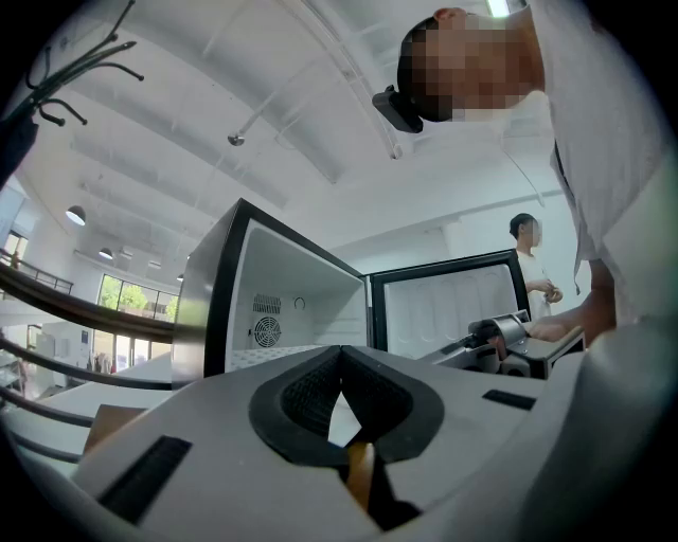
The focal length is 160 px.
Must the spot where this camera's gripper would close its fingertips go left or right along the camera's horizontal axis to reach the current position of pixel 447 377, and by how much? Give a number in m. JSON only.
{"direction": "right", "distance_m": 0.042}

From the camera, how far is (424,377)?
0.204ft

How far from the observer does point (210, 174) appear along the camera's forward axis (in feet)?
8.930

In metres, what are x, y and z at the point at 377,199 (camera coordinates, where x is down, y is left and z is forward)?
(-1.318, -0.689, 2.785)

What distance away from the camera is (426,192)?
2299mm

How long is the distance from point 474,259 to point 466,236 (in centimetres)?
222.2

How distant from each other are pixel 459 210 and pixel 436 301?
237.1cm

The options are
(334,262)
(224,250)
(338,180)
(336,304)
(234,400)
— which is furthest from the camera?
(338,180)

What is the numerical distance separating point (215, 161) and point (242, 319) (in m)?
4.076

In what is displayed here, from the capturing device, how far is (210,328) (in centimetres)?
13.7

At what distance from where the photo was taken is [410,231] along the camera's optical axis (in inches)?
99.33

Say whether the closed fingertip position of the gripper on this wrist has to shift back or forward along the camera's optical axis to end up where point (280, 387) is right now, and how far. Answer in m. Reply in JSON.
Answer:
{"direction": "back", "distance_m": 0.051}

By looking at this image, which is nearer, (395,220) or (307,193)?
(395,220)

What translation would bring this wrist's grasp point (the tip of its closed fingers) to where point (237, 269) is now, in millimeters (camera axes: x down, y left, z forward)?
(-55, 131, 63)

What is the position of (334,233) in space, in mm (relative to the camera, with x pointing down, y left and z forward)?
(-753, 128, 3195)

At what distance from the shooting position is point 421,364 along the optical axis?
7.3 cm

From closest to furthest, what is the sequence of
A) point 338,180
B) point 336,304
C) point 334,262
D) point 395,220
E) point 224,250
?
point 224,250
point 334,262
point 336,304
point 395,220
point 338,180

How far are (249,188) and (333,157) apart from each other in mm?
2199

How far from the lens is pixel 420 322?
16.09 inches

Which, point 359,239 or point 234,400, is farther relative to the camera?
point 359,239

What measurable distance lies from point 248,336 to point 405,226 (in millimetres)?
2585

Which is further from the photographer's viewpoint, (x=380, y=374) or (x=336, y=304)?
(x=336, y=304)

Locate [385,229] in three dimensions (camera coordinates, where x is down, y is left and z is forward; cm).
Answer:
(-70.5, -75.9, 262.7)

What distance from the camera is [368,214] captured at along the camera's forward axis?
111.89 inches

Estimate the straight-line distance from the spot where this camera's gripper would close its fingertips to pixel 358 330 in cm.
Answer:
38.7

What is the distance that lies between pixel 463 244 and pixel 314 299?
2540 mm

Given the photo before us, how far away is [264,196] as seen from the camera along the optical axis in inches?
145.29
